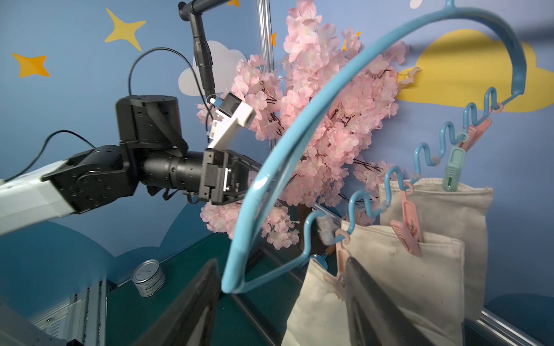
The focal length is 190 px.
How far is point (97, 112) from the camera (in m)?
0.532
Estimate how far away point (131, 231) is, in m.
0.667
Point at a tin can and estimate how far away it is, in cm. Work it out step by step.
Pixel: (149, 276)
Opposite edges: (141, 264), (156, 291)
Size in pixels = sqrt((156 - 141)**2 + (291 - 264)**2) = 31 px
True size ~ 9.4 cm
Depth = focal length * true size / size in pixels = 190 * 9.4 / 31 = 57.6 cm
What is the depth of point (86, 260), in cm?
61.2
